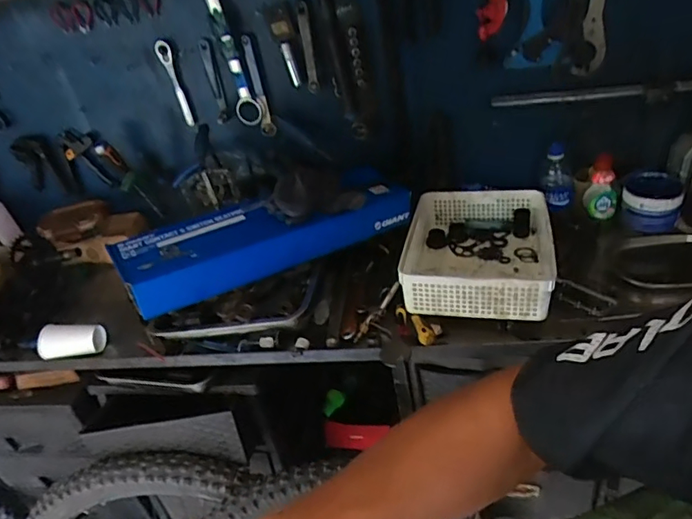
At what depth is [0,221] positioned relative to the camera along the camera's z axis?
3.925 feet

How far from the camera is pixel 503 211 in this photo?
105.3cm

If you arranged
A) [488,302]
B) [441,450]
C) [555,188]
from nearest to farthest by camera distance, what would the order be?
[441,450] → [488,302] → [555,188]

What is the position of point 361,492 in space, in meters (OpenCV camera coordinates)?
(0.010, 0.148, 0.328)

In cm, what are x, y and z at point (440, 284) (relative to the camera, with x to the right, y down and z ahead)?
(14.9, 4.0, 80.7)

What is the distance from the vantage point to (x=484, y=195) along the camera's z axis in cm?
105.8

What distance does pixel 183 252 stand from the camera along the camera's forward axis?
84.4 centimetres

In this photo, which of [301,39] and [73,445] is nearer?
[301,39]

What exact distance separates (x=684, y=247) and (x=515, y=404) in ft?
2.489

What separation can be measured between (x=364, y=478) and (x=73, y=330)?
2.672 feet

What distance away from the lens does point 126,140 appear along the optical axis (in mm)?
1160

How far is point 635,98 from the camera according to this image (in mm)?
929

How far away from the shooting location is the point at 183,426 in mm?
976

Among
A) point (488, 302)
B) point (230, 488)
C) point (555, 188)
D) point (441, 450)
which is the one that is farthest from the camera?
point (555, 188)

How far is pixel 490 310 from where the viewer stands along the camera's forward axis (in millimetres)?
822

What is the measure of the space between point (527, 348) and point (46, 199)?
44.52 inches

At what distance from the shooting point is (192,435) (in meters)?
0.979

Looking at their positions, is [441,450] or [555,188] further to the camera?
[555,188]

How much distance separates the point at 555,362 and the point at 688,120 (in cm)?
89.4

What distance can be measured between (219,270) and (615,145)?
800mm

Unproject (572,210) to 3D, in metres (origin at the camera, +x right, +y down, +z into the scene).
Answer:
(0.458, -0.098, 1.029)

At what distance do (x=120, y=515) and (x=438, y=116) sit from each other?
1.181 meters

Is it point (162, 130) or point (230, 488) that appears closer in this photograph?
point (230, 488)
